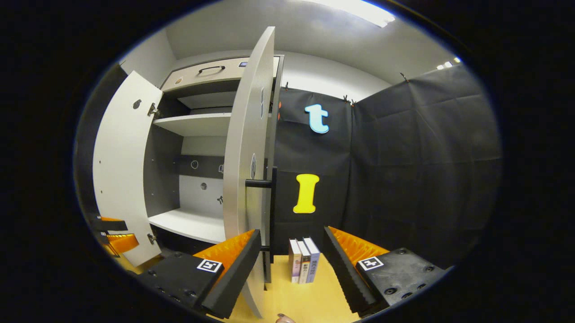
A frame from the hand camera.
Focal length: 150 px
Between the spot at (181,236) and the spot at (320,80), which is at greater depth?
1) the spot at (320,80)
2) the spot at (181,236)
1
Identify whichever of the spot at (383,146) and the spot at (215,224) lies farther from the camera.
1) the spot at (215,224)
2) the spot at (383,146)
2
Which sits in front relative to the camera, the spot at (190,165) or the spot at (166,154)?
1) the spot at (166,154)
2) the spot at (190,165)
1
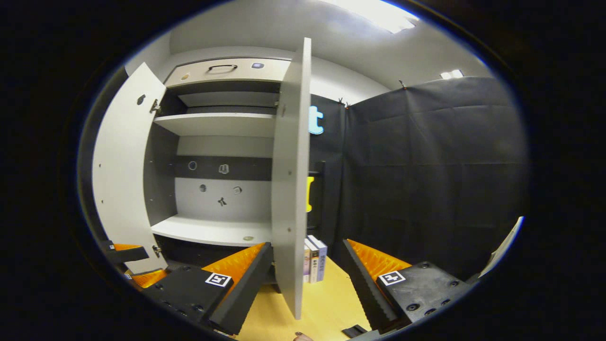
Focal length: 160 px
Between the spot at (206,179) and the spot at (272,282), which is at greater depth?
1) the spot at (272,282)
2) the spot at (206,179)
2
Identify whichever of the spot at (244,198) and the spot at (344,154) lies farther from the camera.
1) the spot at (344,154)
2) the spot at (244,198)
1
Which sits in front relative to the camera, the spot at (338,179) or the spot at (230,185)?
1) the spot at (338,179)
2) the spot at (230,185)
2
